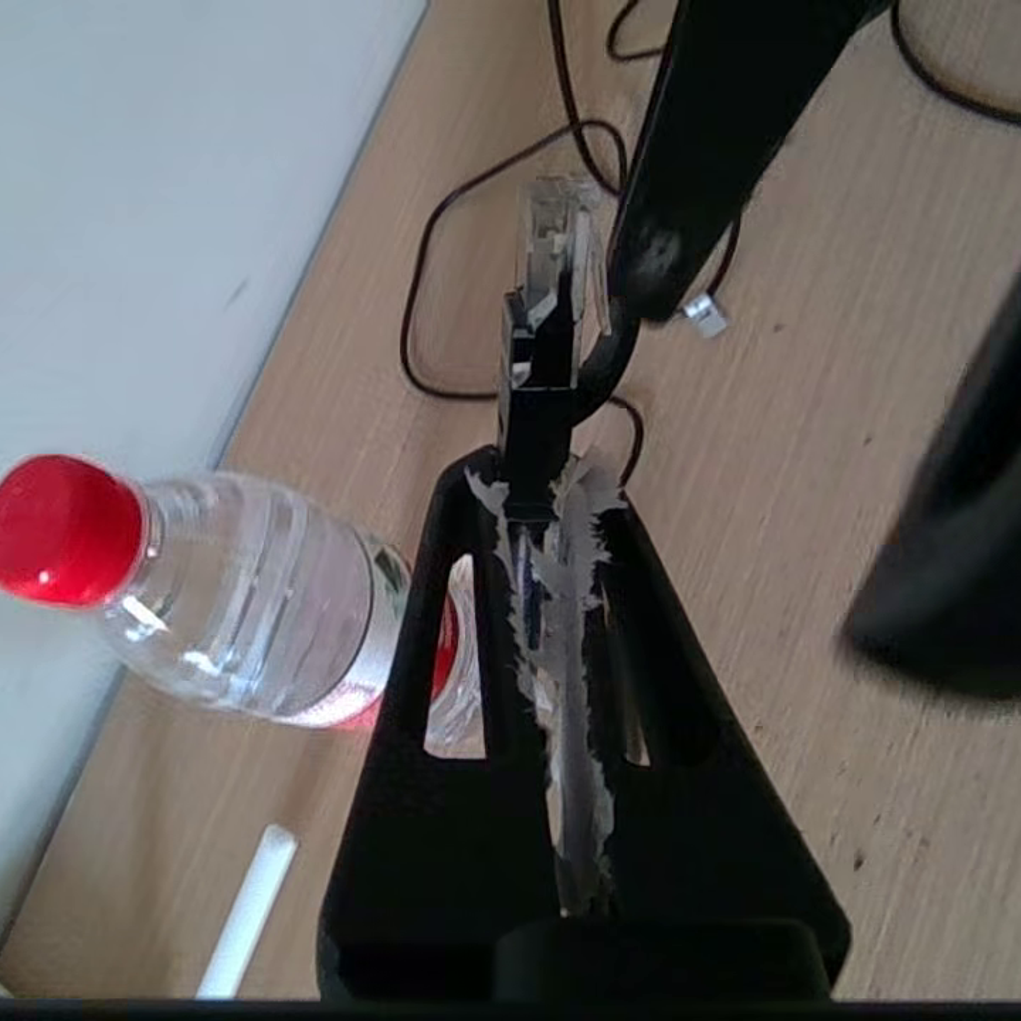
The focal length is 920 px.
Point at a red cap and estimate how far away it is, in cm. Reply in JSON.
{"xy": [64, 529], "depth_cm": 19.1}
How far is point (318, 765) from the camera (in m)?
0.388
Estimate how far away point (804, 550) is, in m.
0.323
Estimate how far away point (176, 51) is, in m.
0.389
